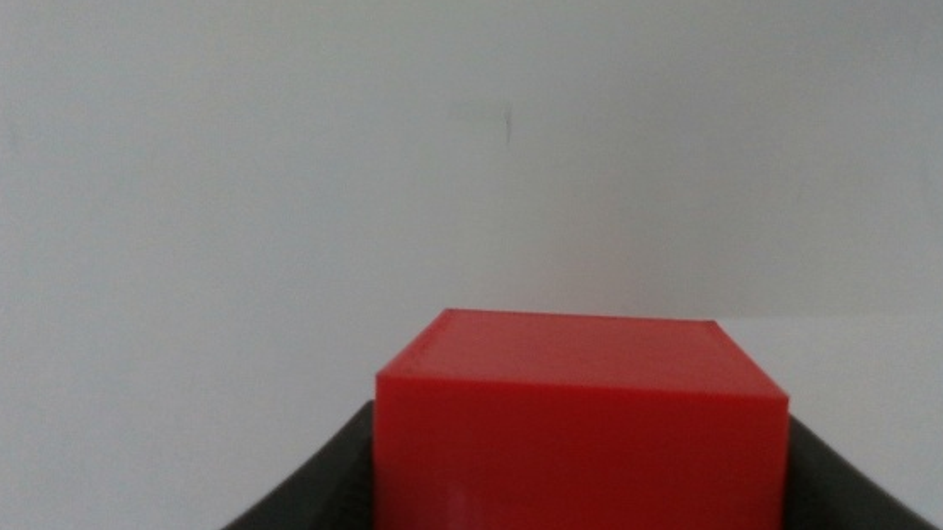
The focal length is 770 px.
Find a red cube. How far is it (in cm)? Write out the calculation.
Position in the image: (581, 434)
Edge pixels: (374, 436), (785, 436)
Span in the image = 785 - 374 = 411 px
Real span ≈ 5.4 cm
Depth = focal length · real span / span in the image = 770 · 5.4 / 411 = 10.1 cm
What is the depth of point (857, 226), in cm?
18.4
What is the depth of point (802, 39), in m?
0.18
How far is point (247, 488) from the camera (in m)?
0.18
